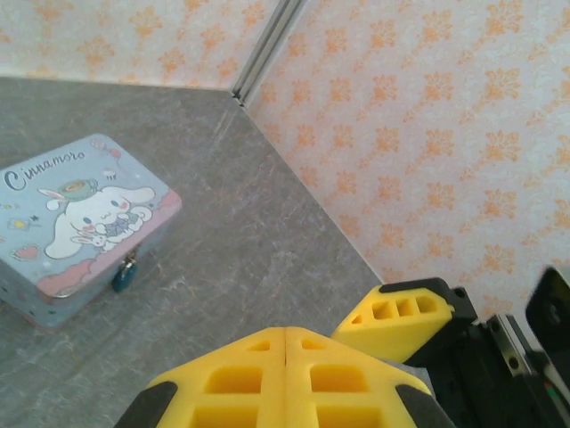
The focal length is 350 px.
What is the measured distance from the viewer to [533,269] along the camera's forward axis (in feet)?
1.841

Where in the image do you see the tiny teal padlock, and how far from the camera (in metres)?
(123,277), 0.361 metres

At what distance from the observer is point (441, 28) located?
0.571 m

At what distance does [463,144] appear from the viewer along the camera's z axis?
0.587 metres

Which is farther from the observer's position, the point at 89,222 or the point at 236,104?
the point at 236,104

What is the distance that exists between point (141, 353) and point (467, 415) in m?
0.293

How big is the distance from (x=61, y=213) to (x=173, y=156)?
25.9 cm

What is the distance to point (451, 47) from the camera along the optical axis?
0.567 meters

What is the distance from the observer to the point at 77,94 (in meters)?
0.527

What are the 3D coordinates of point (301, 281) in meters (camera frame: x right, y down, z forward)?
(0.032, 0.101, 0.535)

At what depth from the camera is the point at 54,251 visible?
11.51 inches

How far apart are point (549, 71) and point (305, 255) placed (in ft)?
1.469

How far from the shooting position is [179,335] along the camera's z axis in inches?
15.03

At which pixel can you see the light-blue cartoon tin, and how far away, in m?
(76, 214), 0.323 m

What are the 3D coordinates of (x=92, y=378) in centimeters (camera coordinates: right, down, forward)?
(-17.1, 14.8, 31.4)

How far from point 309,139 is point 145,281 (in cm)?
50.0

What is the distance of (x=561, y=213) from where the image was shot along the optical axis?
0.524 meters

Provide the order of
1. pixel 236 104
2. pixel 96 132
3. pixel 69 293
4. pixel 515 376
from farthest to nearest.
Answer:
pixel 236 104 > pixel 96 132 > pixel 69 293 > pixel 515 376

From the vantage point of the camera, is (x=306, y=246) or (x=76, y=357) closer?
(x=76, y=357)
